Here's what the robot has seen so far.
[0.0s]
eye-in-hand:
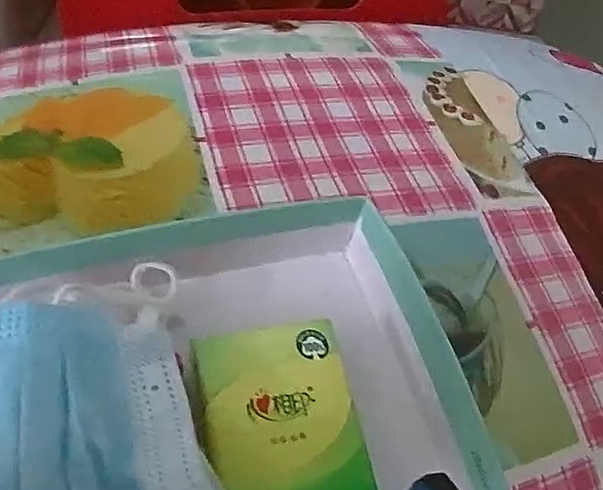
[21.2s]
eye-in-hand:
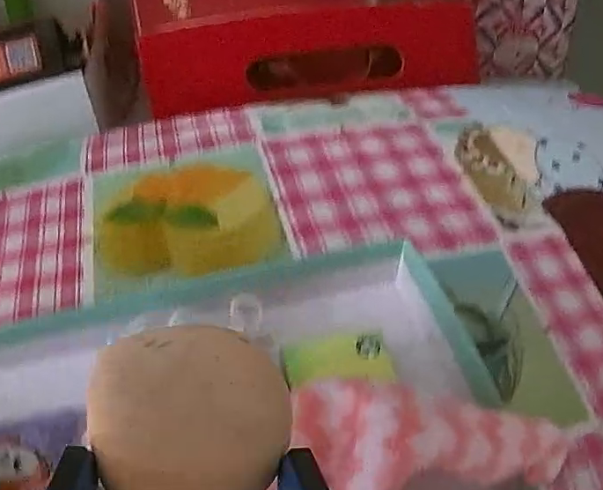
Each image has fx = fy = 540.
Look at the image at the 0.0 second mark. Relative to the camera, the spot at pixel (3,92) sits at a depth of 25.6 cm.
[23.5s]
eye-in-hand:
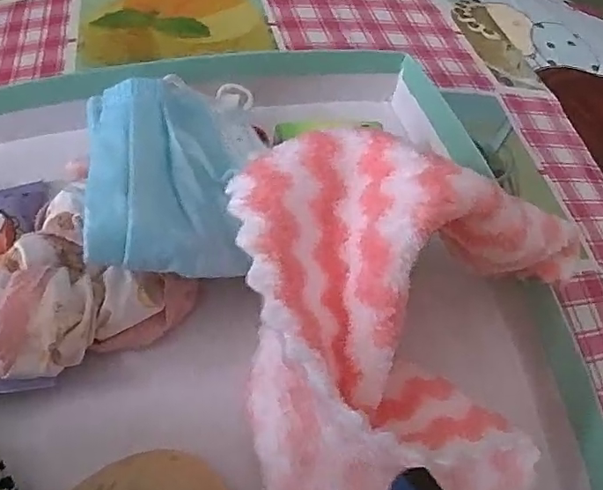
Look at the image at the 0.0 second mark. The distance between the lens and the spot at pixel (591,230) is 26.1 cm.
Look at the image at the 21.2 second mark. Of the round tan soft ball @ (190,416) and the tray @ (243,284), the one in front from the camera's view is the round tan soft ball.
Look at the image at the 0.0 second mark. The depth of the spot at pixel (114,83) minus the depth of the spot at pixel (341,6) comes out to -14.8 cm.
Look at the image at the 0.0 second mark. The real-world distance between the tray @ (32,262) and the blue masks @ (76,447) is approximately 7.8 cm.
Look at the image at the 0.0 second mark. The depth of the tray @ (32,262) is 16.9 cm.
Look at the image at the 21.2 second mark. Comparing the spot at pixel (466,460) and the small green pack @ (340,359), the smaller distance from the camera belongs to the spot at pixel (466,460).
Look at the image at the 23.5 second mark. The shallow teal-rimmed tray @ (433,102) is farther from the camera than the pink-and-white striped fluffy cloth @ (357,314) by 11.0 cm.
